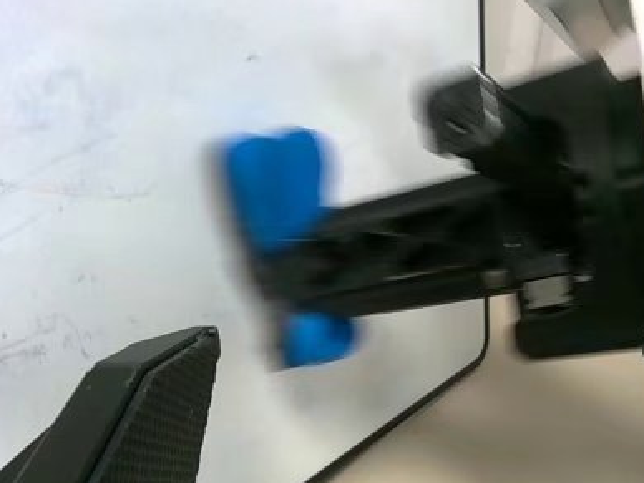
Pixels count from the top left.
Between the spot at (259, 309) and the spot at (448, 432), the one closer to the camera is the spot at (259, 309).
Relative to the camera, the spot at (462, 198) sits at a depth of 14 cm.
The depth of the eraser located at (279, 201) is 18 cm.
